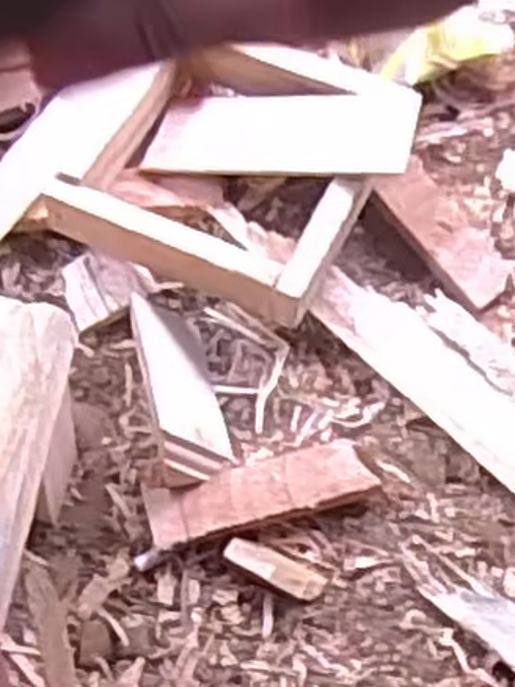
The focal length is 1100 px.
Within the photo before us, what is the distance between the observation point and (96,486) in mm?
551

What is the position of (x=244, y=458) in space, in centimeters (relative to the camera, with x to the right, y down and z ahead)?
(-0.7, 5.8, 55.1)

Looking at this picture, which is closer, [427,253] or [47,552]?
[47,552]

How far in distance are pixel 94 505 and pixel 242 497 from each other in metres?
0.076

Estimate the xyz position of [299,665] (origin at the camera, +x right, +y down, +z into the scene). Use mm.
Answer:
(19, 150, 508)

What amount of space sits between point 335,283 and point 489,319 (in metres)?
0.084

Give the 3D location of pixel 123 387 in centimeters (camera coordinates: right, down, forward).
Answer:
(-7.1, 2.3, 57.2)

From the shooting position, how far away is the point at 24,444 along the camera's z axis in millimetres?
431

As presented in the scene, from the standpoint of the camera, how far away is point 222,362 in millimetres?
589

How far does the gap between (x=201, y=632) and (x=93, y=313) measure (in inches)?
7.25

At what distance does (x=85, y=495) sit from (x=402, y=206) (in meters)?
0.237

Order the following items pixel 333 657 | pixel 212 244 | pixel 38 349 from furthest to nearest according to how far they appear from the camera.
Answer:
pixel 212 244
pixel 333 657
pixel 38 349

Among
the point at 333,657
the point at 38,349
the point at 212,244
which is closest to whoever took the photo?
the point at 38,349

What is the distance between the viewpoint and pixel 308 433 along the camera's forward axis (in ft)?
1.849

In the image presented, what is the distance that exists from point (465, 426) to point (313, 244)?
120mm

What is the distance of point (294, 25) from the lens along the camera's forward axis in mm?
228

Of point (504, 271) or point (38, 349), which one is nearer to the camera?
point (38, 349)

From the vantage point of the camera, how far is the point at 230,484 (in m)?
0.535

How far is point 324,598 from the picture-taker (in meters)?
0.524

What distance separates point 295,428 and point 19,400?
173 millimetres

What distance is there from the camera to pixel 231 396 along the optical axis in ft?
1.878

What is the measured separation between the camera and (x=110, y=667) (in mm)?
503

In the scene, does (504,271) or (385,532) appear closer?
(385,532)
